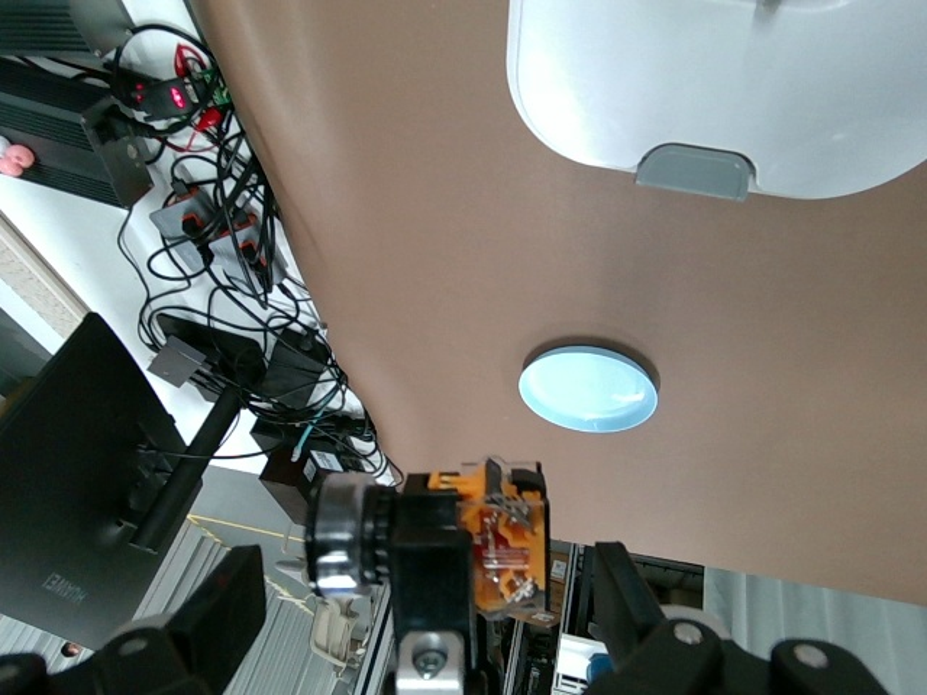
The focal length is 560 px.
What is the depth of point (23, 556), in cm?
65.9
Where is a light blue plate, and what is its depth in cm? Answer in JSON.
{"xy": [584, 390], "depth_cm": 77.0}
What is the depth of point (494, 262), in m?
0.63
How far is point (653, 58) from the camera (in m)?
0.28
